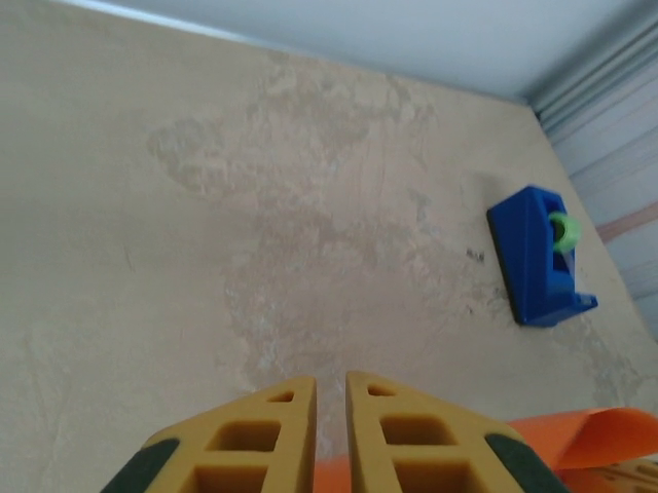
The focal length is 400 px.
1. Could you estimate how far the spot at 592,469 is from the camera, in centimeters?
around 17.9 cm
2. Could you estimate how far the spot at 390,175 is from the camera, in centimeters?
around 45.3 cm
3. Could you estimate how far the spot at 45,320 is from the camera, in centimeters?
around 24.0 cm
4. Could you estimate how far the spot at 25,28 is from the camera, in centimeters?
around 31.5 cm
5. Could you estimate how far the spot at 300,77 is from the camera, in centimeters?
around 44.9 cm
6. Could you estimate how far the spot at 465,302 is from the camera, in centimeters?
around 42.3 cm
